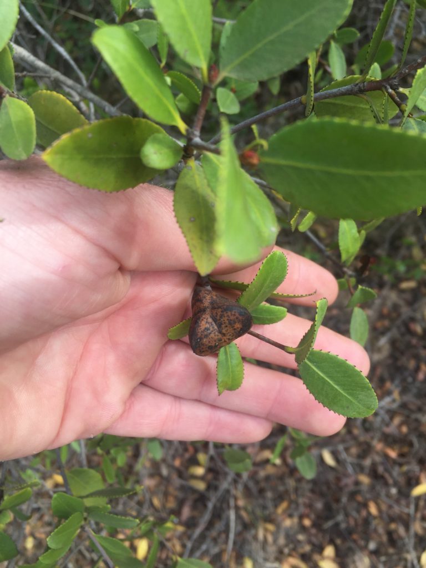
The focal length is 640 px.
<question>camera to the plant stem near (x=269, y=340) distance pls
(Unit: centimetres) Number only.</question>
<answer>22</answer>
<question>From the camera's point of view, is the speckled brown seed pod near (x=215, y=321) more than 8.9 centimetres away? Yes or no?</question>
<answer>Yes.</answer>
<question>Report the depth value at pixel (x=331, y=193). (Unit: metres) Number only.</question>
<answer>0.14</answer>
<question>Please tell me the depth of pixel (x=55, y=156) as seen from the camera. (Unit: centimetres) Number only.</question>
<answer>14</answer>
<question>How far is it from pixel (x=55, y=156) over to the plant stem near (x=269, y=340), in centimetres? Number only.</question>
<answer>11</answer>
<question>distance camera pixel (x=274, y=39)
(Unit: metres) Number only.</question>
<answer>0.14</answer>
